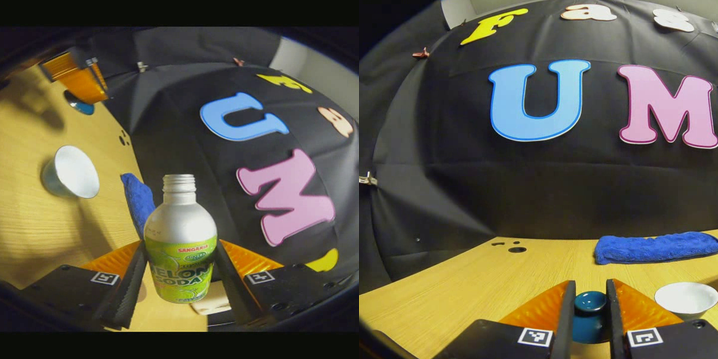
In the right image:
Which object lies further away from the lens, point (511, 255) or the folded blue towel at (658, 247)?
point (511, 255)

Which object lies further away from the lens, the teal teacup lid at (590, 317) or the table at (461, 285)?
table

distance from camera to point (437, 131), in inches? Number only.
25.0

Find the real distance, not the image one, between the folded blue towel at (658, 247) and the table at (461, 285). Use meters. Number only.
0.485

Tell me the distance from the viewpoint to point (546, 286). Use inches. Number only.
12.1

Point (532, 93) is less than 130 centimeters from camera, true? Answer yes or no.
yes

